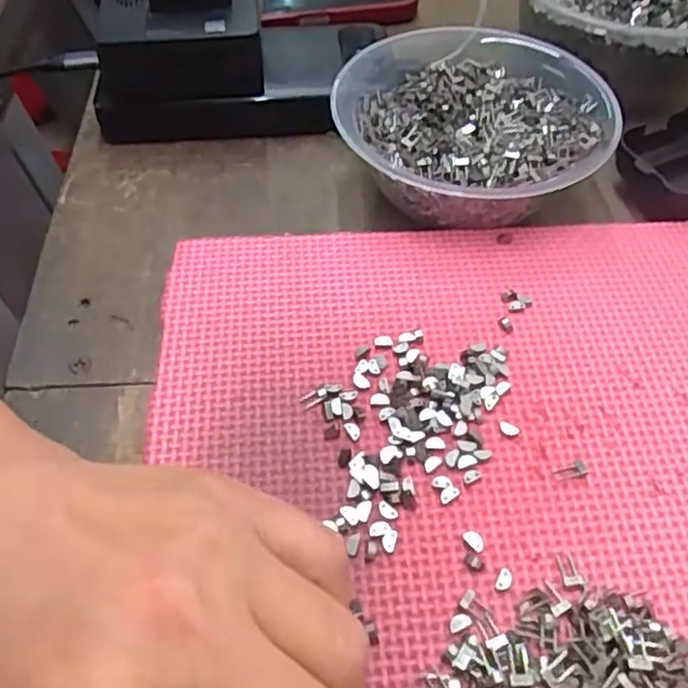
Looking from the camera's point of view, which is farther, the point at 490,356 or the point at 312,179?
the point at 312,179

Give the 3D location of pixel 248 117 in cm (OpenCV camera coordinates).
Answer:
(-5.0, -11.8, 36.5)

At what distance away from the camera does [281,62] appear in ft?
1.318

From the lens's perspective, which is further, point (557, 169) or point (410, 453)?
point (557, 169)

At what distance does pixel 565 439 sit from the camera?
251 mm

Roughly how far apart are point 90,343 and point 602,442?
199 mm

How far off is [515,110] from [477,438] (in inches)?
6.68

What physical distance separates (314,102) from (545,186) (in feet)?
0.452

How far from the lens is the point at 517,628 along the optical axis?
0.214 m

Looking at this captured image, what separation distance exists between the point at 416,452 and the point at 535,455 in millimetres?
41

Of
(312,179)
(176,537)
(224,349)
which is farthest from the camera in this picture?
(312,179)

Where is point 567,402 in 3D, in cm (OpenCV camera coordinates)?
(8.0, 2.0, 25.9)

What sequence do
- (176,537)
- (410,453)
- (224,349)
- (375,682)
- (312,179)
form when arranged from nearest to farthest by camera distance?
(176,537) < (375,682) < (410,453) < (224,349) < (312,179)

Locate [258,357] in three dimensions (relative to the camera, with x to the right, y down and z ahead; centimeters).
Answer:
(-3.2, 0.5, 26.9)

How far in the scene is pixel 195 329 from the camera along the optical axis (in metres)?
0.278

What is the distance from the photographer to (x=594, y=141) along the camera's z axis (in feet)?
0.968

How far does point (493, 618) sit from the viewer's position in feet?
0.711

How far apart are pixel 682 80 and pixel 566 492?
250mm

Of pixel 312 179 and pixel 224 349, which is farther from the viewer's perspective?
pixel 312 179

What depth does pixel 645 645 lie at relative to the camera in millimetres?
207

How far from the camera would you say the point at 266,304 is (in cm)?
28.5

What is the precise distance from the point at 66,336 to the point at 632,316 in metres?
0.227

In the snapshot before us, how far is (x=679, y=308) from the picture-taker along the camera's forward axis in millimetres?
287
